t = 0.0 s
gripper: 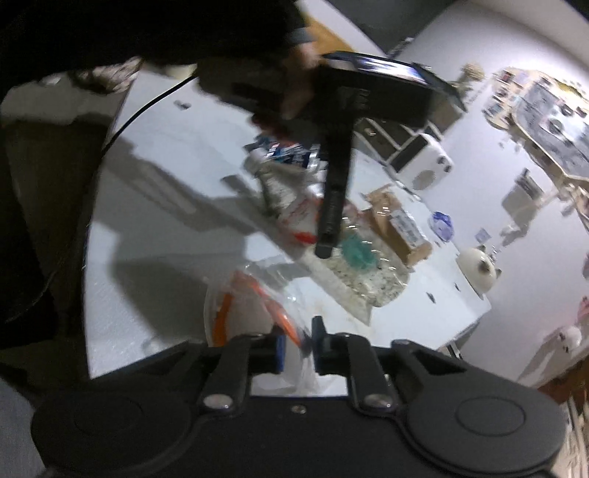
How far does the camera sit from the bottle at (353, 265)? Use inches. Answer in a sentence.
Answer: I'd estimate 12.1 inches.
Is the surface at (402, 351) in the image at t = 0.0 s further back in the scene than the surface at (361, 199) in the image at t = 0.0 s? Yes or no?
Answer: No
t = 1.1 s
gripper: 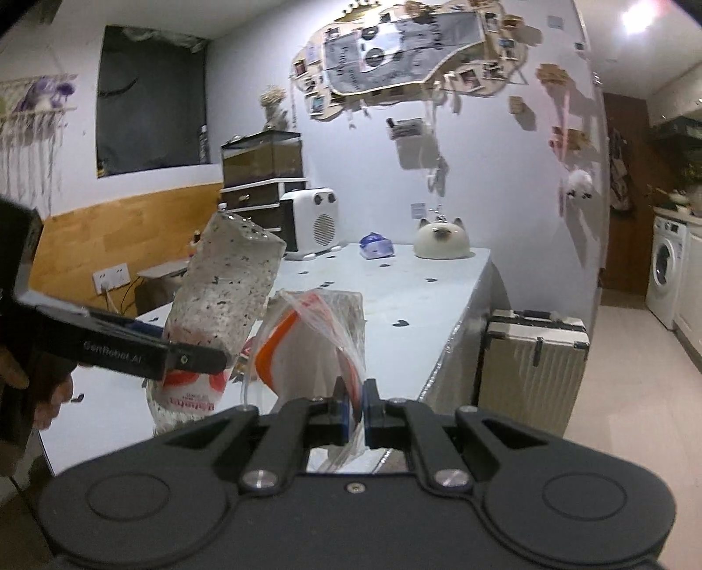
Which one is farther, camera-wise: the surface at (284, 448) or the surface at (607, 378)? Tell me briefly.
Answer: Probably the surface at (607, 378).
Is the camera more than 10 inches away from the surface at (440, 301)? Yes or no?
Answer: Yes
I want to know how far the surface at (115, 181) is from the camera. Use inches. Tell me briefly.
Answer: Roughly 39.8 inches from the viewpoint.
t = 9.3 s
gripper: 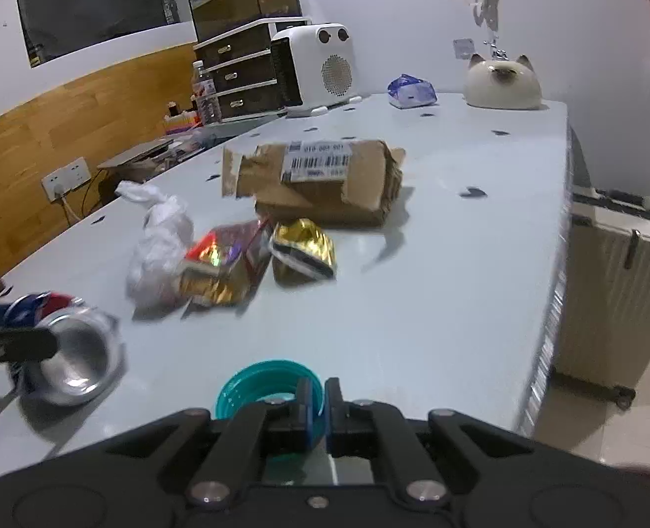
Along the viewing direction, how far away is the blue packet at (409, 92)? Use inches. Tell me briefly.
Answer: About 28.6 inches.
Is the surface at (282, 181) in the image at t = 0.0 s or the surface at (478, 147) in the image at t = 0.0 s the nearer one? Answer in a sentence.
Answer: The surface at (282, 181) in the image at t = 0.0 s sits closer.
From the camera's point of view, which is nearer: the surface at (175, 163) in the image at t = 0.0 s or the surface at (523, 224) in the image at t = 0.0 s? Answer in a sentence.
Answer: The surface at (175, 163) in the image at t = 0.0 s is the nearer one.
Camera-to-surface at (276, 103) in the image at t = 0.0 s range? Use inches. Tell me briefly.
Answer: Maybe 7.7 inches.
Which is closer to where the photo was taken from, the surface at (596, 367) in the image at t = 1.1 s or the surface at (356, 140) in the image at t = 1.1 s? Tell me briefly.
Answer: the surface at (356, 140) in the image at t = 1.1 s
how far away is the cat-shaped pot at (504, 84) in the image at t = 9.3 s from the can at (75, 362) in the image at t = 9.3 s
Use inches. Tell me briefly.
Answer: Somewhere around 31.2 inches.
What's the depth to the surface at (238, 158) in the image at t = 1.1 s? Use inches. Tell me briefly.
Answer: Around 46.8 inches.
